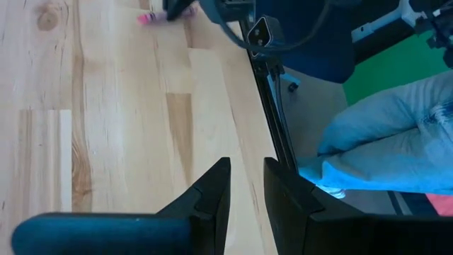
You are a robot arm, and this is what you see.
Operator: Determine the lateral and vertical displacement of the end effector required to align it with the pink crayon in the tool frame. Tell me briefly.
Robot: Move 11.1 cm left and 9.2 cm up.
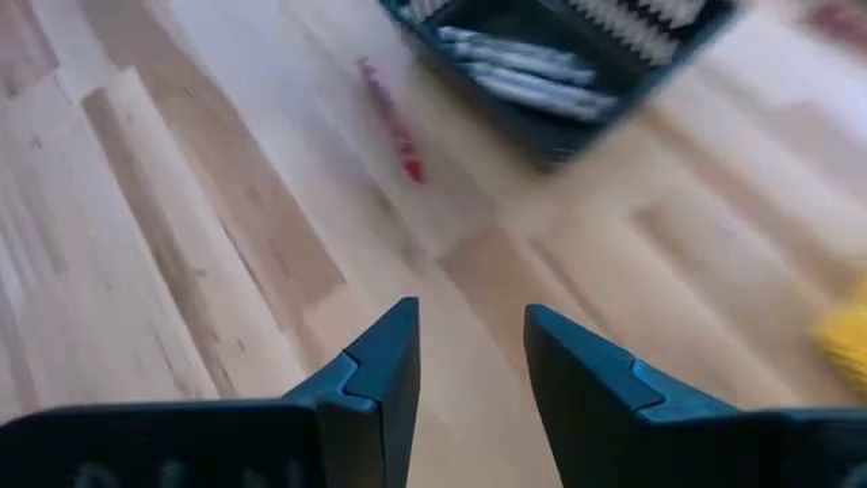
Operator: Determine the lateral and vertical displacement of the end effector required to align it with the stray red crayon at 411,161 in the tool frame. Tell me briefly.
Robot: Move 2.9 cm left and 1.2 cm up.
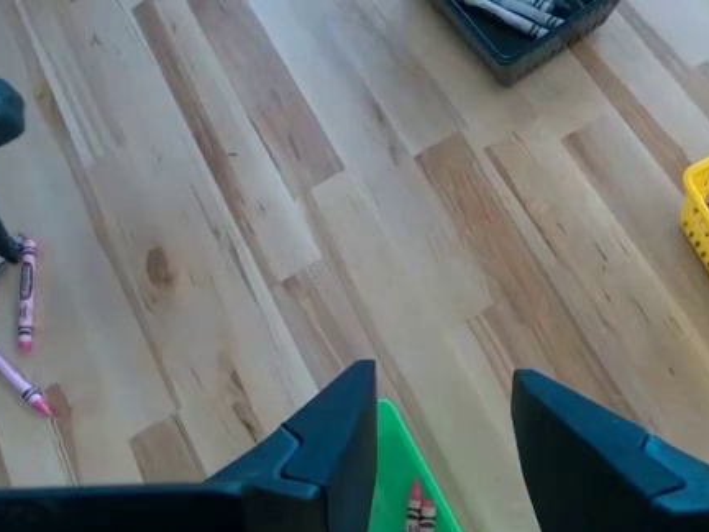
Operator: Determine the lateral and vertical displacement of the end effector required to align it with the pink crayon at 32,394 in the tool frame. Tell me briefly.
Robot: Move 27.7 cm left and 13.9 cm down.
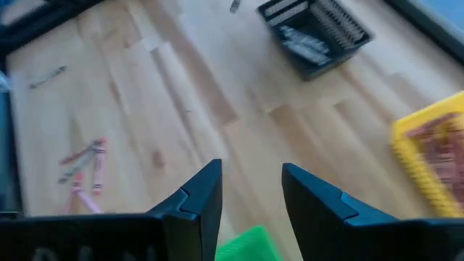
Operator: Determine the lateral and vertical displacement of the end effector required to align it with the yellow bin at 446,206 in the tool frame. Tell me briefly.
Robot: Move 22.0 cm right and 11.2 cm down.
